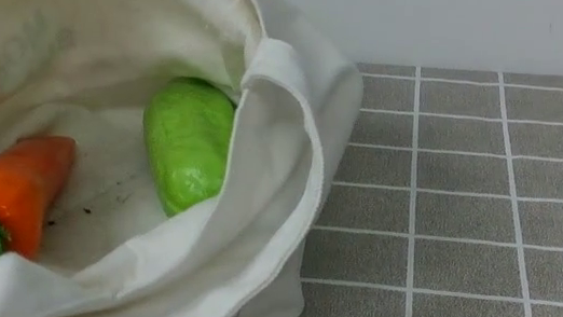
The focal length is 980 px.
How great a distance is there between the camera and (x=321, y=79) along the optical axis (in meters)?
0.349

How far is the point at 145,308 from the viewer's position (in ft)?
0.981

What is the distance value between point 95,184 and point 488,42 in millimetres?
262

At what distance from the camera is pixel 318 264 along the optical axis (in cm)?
40.2

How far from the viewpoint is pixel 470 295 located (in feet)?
1.283

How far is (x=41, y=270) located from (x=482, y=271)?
0.696 feet

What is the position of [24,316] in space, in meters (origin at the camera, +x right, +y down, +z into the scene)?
(-0.065, 0.040, 0.244)

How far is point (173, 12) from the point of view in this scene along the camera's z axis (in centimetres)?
40.9

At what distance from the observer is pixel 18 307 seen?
0.796ft

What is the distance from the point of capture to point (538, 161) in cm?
48.5

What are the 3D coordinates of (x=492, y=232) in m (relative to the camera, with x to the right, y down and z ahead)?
(0.093, 0.033, 0.430)

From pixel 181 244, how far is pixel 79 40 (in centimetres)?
14.9

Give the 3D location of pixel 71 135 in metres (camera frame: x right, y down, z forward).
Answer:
(-0.094, -0.010, 0.439)

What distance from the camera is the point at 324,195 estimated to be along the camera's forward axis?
1.064 feet

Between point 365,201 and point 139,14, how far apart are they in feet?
0.426

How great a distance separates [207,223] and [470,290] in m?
0.139

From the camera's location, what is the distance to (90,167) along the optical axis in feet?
1.391

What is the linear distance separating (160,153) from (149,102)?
0.065 m
